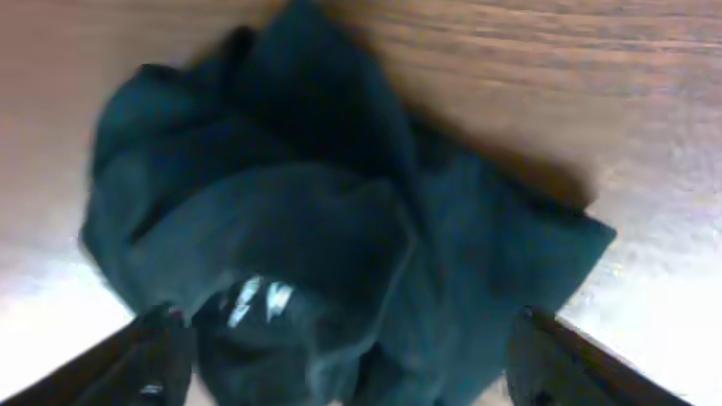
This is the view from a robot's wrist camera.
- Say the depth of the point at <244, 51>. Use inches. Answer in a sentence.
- The distance between the lens and the point at <244, 51> is 7.8 inches.
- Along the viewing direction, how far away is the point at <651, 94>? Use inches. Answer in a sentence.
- In camera coordinates, the point at <651, 94> has a depth of 6.3 inches.
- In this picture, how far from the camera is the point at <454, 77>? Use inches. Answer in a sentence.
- The estimated depth of the point at <454, 77> from the camera is 7.1 inches.
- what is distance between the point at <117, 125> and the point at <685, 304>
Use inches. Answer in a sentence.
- The 3D distance between the point at <117, 125> and the point at <685, 304> comes to 9.0 inches.
